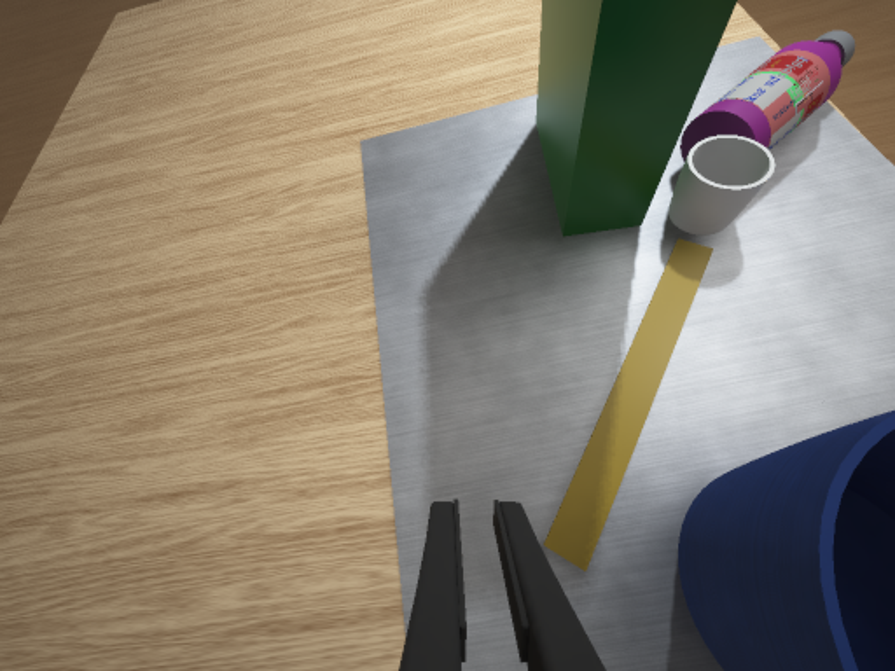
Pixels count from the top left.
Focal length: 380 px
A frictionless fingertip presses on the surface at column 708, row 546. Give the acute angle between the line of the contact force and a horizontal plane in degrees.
approximately 4°

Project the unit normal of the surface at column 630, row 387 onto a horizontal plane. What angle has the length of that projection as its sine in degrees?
approximately 0°

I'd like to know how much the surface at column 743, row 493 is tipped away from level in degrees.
approximately 87°

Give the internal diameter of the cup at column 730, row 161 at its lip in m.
approximately 0.044 meters

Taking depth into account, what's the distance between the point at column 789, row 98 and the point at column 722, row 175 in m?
approximately 0.057 meters

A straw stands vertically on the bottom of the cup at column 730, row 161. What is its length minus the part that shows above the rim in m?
approximately 0.042 meters

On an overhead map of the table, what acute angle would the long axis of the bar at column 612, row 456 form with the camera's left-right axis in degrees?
approximately 59°

